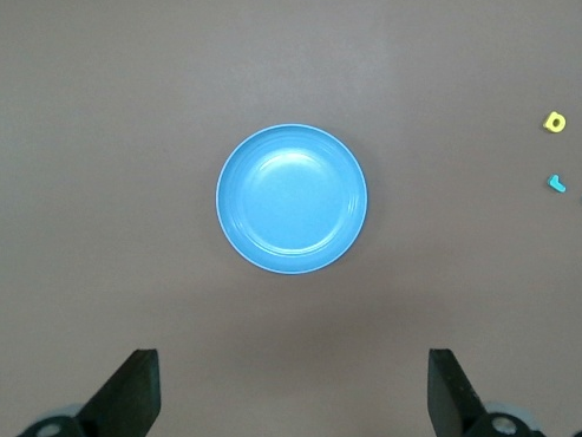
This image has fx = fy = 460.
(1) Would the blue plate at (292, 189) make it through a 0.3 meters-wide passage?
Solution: Yes.
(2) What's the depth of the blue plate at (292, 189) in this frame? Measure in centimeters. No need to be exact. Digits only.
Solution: 62
